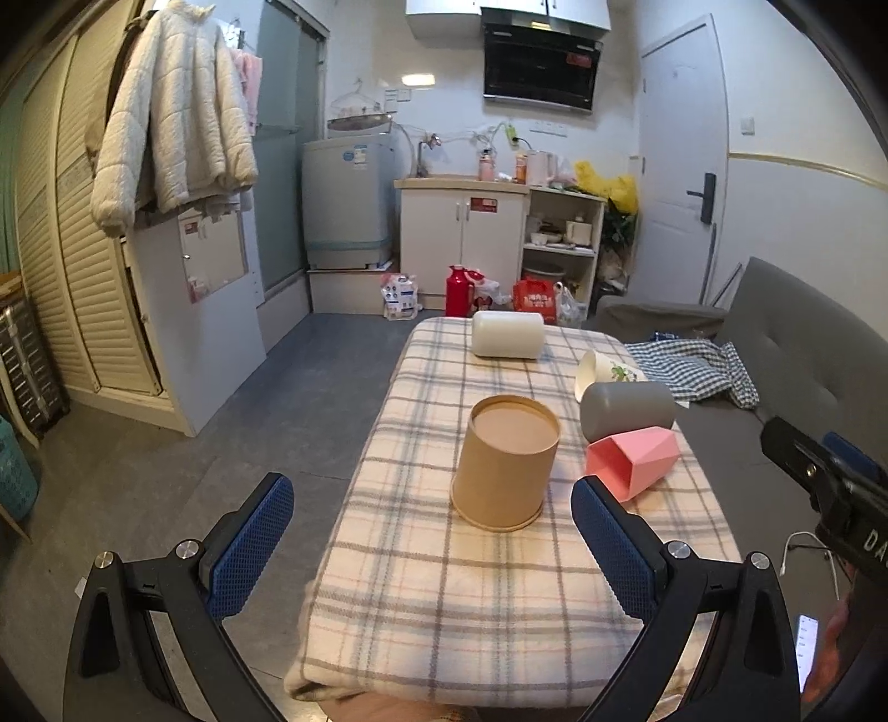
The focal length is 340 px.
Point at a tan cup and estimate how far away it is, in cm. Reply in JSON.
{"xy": [506, 462], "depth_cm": 22.8}
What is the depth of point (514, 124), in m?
1.715
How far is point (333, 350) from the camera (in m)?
1.600
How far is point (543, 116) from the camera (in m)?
1.655
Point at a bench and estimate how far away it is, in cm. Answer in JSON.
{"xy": [444, 600], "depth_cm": 21.0}
